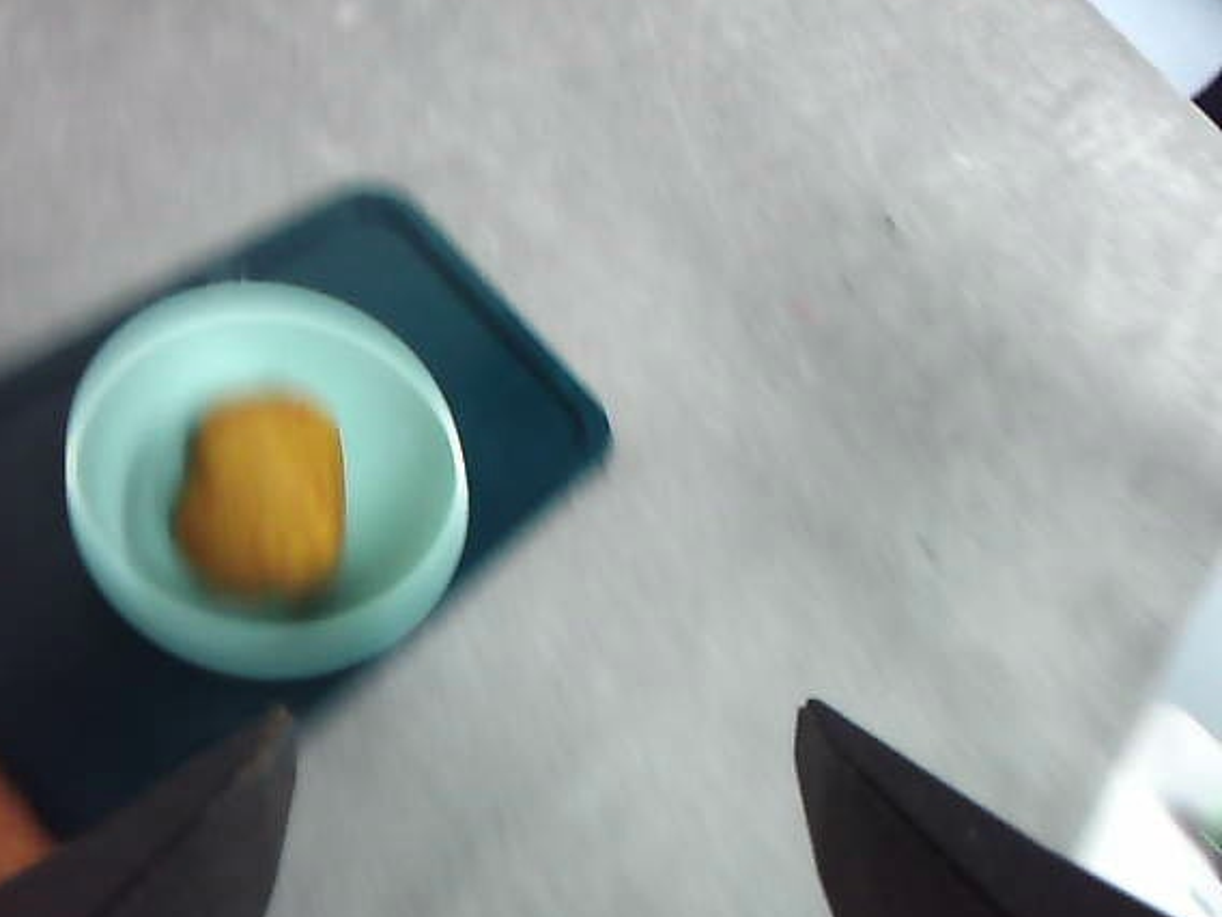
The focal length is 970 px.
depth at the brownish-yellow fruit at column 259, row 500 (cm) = 31.5
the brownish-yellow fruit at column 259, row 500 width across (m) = 0.053
